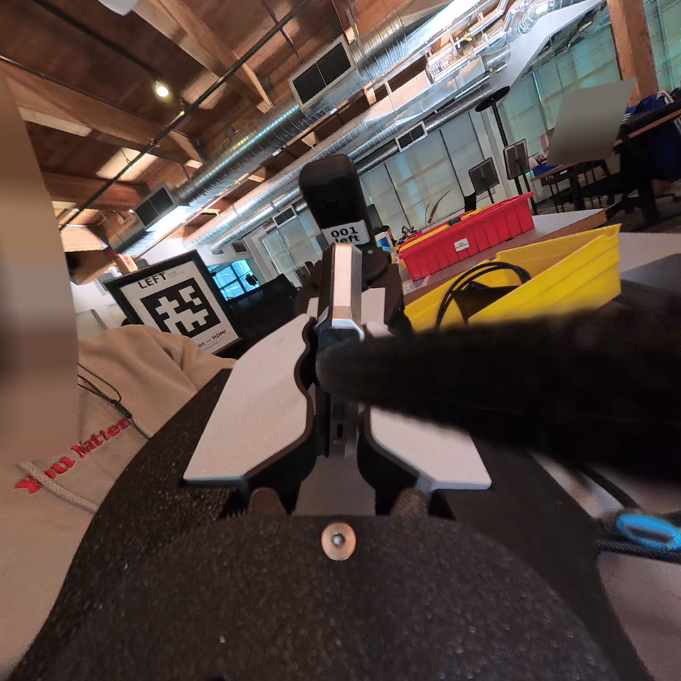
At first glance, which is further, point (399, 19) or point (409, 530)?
point (399, 19)

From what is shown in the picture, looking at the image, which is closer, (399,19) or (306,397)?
(306,397)

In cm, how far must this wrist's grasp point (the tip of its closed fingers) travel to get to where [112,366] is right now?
41.1

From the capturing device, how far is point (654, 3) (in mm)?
3789

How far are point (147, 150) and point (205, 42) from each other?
1.134 metres

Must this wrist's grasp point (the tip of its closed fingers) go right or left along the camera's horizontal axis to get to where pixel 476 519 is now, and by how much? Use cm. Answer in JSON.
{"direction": "right", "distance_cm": 2.8}

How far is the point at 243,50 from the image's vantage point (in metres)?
3.097

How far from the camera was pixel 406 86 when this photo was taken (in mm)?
4631

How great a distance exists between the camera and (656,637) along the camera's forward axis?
0.140 meters

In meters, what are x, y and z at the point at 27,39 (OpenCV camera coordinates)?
(-2.328, -2.241, 2.125)

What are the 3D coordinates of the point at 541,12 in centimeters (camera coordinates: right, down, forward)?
(258.7, -422.1, 367.8)

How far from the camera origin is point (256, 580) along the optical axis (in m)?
0.045

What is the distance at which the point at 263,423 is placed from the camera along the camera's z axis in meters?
0.075

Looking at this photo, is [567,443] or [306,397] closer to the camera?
[567,443]

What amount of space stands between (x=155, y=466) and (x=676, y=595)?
0.256m

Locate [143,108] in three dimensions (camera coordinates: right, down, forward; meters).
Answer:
(-2.177, -2.565, 3.157)

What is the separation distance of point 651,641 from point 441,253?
925mm

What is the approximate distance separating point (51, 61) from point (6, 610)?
388.0cm

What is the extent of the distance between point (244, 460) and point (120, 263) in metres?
5.859

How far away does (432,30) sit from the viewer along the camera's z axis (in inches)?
115.00

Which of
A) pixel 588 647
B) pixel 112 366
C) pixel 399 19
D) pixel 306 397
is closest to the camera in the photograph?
pixel 588 647

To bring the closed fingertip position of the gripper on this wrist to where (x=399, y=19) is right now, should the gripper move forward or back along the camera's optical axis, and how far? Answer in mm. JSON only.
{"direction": "forward", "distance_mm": 2601}

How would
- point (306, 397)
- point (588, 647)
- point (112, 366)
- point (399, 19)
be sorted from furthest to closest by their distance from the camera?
point (399, 19)
point (112, 366)
point (306, 397)
point (588, 647)

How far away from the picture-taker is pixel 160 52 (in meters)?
2.682

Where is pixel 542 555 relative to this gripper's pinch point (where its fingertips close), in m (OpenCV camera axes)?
(0.037, 0.047, -0.092)

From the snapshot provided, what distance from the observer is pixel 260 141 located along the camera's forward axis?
3413 millimetres
